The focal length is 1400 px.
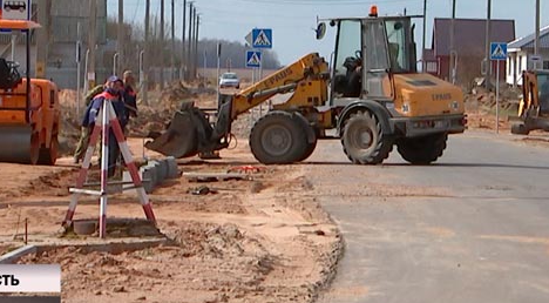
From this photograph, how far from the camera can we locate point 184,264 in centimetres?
1311

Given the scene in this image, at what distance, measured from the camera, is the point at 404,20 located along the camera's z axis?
28307mm

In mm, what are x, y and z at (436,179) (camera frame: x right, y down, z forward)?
(2809, 483, 24213)

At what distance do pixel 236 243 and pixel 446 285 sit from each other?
3324mm

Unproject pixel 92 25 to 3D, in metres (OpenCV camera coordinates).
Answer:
(-6.18, -4.30, 48.45)

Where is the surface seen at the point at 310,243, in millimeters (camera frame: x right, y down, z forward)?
(384, 982, 15053)

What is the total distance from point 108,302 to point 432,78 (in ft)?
62.6

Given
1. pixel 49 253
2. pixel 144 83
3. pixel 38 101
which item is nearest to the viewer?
pixel 49 253

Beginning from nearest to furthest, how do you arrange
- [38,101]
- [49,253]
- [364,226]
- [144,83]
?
[49,253] → [364,226] → [38,101] → [144,83]

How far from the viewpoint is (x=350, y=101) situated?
2845cm

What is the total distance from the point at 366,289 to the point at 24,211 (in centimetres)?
697

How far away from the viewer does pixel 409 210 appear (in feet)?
60.4

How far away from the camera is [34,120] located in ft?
86.5

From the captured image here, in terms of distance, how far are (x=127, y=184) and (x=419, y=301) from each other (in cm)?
493

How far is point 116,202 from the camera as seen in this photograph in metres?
19.2

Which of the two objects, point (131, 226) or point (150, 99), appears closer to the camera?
point (131, 226)

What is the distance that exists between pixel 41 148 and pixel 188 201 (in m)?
8.01

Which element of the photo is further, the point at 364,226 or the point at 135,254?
the point at 364,226

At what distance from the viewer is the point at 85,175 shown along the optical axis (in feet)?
46.9

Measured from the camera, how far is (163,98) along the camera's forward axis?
72.9 m

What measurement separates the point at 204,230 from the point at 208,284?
12.2ft

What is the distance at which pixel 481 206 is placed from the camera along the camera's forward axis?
19.0 meters

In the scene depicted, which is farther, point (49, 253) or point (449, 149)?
point (449, 149)
